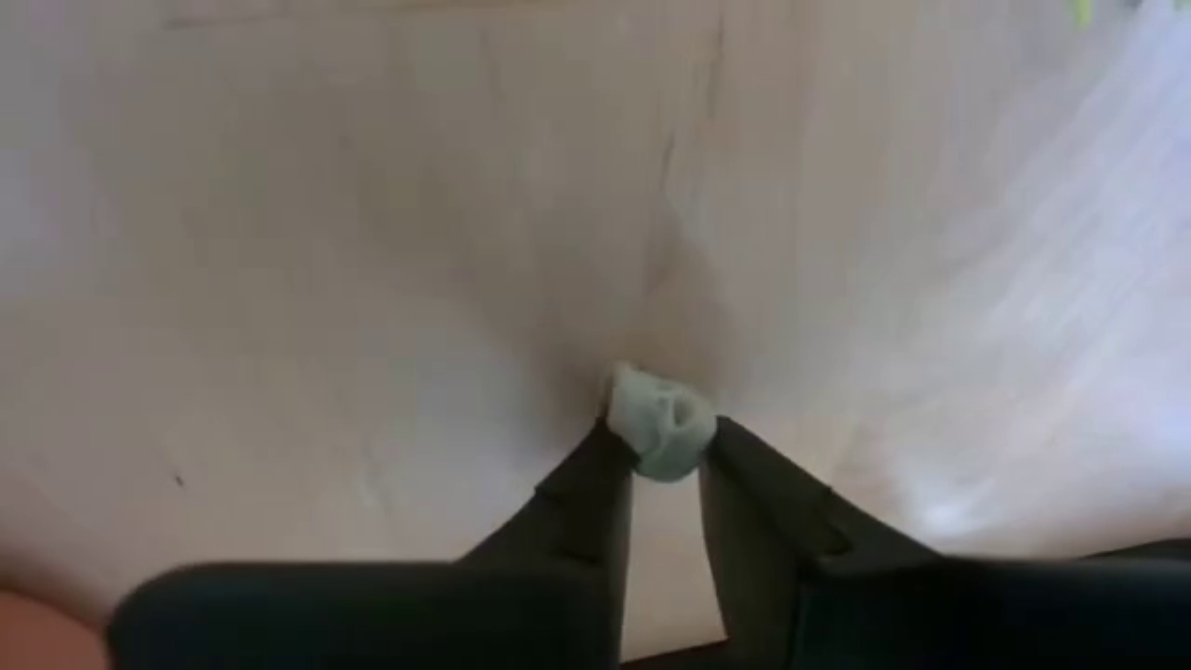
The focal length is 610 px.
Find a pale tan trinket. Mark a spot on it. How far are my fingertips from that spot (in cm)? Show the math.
Where the fingertips would meet: at (662, 439), depth ≈ 10.9 cm
Pale tan trinket: at (661, 419), depth ≈ 9.1 cm
Ahead = object depth - fingertip depth = 9.1 - 10.9 = -1.8 cm
Right of the fingertips ≈ -0.2 cm
Down from the fingertips ≈ -0.6 cm
Straight-line distance = sqrt(ahead^2 + right^2 + down^2) = sqrt((-1.8)^2 + (-0.2)^2 + (-0.6)^2) = 1.9 cm
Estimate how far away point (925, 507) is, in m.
0.14
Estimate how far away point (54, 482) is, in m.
0.08
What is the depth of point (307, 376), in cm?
7.9
